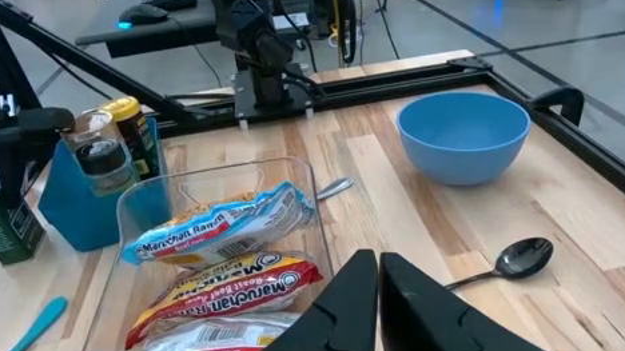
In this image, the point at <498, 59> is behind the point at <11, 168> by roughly 261 centimeters.
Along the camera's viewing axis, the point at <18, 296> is 45 centimeters out.
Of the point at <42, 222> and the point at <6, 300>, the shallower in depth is the point at <6, 300>.
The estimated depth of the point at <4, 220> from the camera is 47 centimeters.
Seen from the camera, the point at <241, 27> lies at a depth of 62 centimeters.
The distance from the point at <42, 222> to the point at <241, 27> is 36 centimeters.
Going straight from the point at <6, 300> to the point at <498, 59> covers 325 centimeters.
